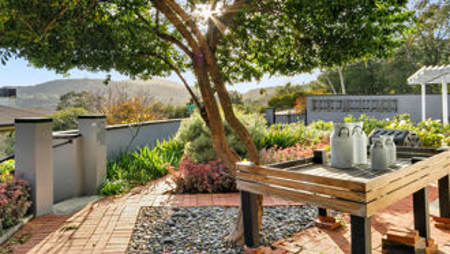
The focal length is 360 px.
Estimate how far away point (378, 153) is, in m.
3.080
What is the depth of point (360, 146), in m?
3.199
